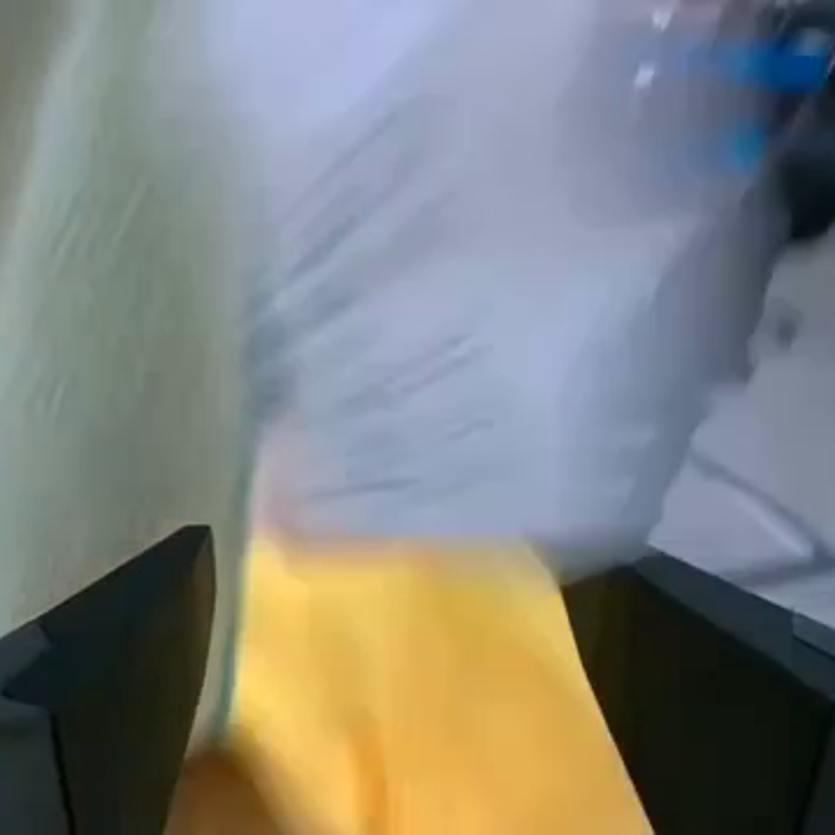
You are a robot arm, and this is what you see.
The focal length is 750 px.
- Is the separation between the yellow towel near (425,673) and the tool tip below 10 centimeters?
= Nope
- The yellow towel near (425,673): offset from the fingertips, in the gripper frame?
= Right: 2.9 centimeters, down: 12.2 centimeters, forward: 12.9 centimeters
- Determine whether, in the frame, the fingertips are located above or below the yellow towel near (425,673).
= Above
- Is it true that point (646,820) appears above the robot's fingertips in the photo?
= Nope
